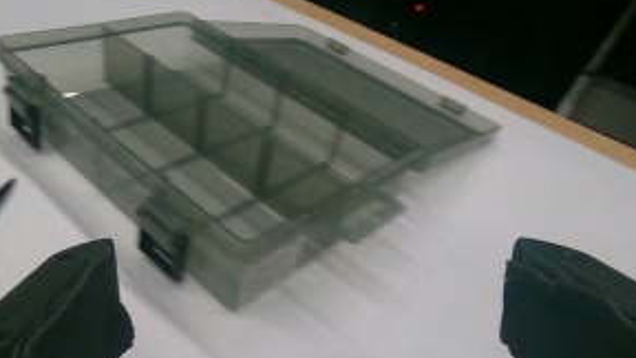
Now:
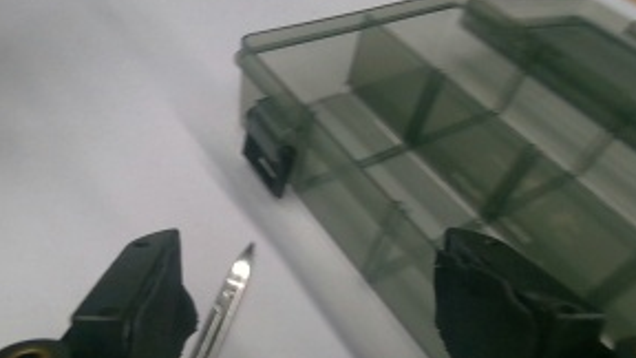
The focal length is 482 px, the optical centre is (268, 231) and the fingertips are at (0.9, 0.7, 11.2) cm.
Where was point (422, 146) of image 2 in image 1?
[162, 117]
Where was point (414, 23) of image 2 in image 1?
[148, 35]
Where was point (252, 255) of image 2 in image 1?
[13, 186]
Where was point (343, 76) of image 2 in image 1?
[97, 73]
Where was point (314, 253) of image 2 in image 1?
[66, 183]
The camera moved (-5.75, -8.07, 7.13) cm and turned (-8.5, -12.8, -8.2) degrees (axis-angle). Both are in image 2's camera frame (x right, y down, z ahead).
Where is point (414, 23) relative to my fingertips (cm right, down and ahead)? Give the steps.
Match in image 1: (148, 35)
Lens distortion: small
With the camera's turn undone = (148, 35) rotated by (8.5, 12.8, 8.2) degrees = (289, -57)
Parallax in x = 289 - 414 = -125 px
Pixels from centre = 289 - 268 = 21 px
Depth = (focal length · move right - pixels from centre · move ahead) / parallax = (482 · (-5.75) - 21 · 7.13) / (-125) = (-2771.5 - 149.73) / (-125) = -2921.23 / (-125) = 23.4 cm
Right of the camera = (x - centre x) · depth / focal length = (414 - 268) · 23.4 / 482 = 7.1 cm
Down from the camera = (y - centre y) · depth / focal length = (23 - 231) · 23.4 / 482 = -10.1 cm
From the fingertips = (right, down, depth) - fingertips = (7.1, -10.1, 23.4) - (0.9, 0.7, 11.2) = (6.2, -10.8, 12.2) cm
Would the fingertips close on that exact spot? no
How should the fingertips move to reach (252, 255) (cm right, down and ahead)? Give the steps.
Match in image 1: (13, 186)
Lens distortion: small
With the camera's turn undone = (13, 186) rotated by (8.5, 12.8, 8.2) degrees = (146, 92)
Parallax in y = 92 - 255 = -163 px
Pixels from centre = 92 - 231 = -139 px
Depth = (focal length · move down - pixels from centre · move ahead) / parallax = (482 · (-8.07) - (-139) · 7.13) / (-163) = (-3889.74 - (-991.07)) / (-163) = -2898.67 / (-163) = 17.8 cm
Right of the camera = (x - centre x) · depth / focal length = (252 - 268) · 17.8 / 482 = -0.6 cm
Down from the camera = (y - centre y) · depth / focal length = (255 - 231) · 17.8 / 482 = 0.9 cm
From the fingertips = (right, down, depth) - fingertips = (-0.6, 0.9, 17.8) - (0.9, 0.7, 11.2) = (-1.5, 0.2, 6.6) cm
Would the fingertips close on that exact spot? no
